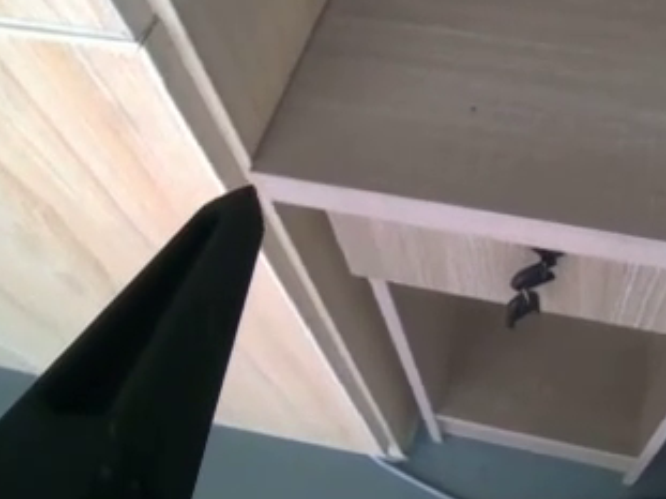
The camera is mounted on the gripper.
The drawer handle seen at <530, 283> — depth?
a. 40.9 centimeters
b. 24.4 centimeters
a. 40.9 centimeters
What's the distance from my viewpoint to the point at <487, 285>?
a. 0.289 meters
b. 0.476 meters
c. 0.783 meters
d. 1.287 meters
b. 0.476 meters
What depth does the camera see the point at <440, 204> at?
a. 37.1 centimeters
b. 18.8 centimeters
a. 37.1 centimeters
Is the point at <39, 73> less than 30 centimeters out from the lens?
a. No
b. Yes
a. No
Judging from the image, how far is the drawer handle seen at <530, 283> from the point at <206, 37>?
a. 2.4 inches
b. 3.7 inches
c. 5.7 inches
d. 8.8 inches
d. 8.8 inches
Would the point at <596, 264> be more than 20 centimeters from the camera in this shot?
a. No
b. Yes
b. Yes
